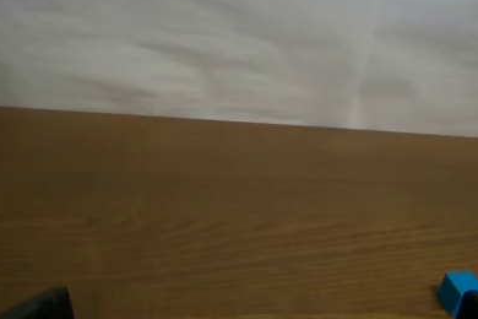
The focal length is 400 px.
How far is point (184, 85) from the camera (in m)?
0.611
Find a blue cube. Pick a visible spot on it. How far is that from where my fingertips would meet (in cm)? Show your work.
Where the fingertips would meet: pixel (260, 315), depth ~ 9.6 cm
Blue cube: pixel (460, 281), depth ~ 34.0 cm
Ahead = object depth - fingertip depth = 34.0 - 9.6 = 24.4 cm
Right of the fingertips ~ 17.2 cm
Down from the fingertips ~ 6.2 cm
Distance = sqrt(ahead**2 + right**2 + down**2) = sqrt(24.4**2 + 17.2**2 + 6.2**2) = 30.5 cm
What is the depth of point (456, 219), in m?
0.477
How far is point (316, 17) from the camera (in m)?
0.582
